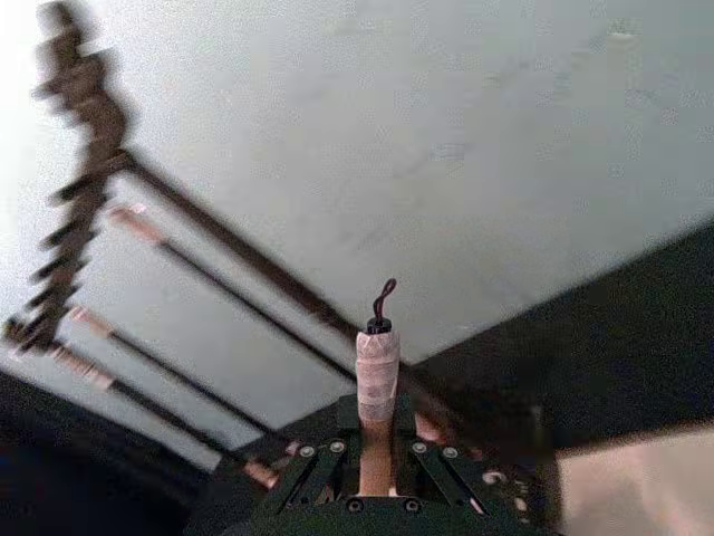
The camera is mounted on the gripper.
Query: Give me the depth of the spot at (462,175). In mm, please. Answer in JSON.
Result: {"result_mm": 353}
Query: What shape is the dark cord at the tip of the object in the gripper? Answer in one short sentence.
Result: The cord forms a small, narrow loop.
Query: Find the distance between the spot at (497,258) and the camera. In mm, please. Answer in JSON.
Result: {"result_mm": 400}
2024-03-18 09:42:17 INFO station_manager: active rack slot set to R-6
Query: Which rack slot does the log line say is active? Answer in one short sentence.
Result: The active rack slot is R-6.
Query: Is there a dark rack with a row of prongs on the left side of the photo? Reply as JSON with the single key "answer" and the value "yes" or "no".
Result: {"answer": "yes"}
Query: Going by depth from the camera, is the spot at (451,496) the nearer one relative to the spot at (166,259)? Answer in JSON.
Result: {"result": true}
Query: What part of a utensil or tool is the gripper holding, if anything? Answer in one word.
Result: Handle
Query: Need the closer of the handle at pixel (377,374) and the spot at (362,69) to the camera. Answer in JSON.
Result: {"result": "handle at pixel (377,374)"}
